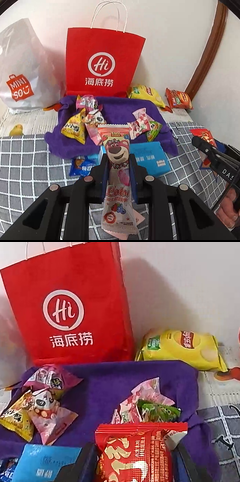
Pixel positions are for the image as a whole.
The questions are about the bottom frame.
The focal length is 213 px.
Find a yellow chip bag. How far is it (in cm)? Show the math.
Location: (182, 347)
Edge pixels: (141, 342), (221, 355)
Apparent size = sqrt((221 - 141)**2 + (355 - 342)**2) = 81 px
Actual size ~ 17.2 cm
Depth = focal length * actual size / apparent size = 213 * 17.2 / 81 = 45.2 cm
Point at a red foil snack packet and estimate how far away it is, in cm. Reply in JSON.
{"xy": [135, 469], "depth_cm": 9.5}
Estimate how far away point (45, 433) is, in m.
0.32
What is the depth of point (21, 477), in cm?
21.7
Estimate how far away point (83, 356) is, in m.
0.42
